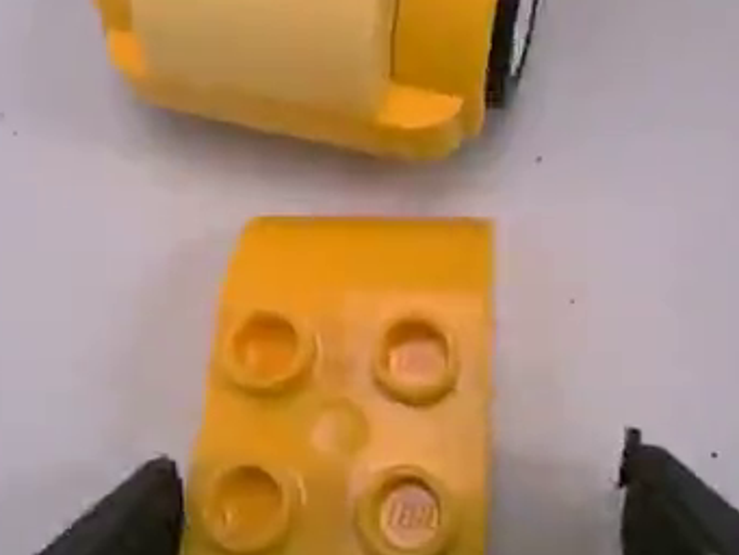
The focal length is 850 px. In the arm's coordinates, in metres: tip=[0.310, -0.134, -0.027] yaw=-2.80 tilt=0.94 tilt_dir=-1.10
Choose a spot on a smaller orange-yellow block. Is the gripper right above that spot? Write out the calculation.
Smaller orange-yellow block: pixel (339, 430)
Spot straight below the gripper: (406, 497)
Error right in the image ≈ -0.006 m
Error up in the image ≈ 0.006 m
Image right, in the arm's axes = (cos(yaw), sin(yaw)) = (cos(-2.80), sin(-2.80)) = (-0.942, -0.335)
Image up, in the arm's axes = (-sin(yaw), cos(yaw)) = (0.335, -0.942)
Move = error right × image right + error up × image up = -0.006 × (-0.942, -0.335) + 0.006 × (0.335, -0.942) = (0.008, -0.004) m
Goal = tip + move = (0.310, -0.134) + (0.008, -0.004) = (0.318, -0.138) m
Distance to move = √(0.008² + (-0.004)²) = 0.009 m
Lined up (within 0.02 m)? 0.009 < 0.02, so yes
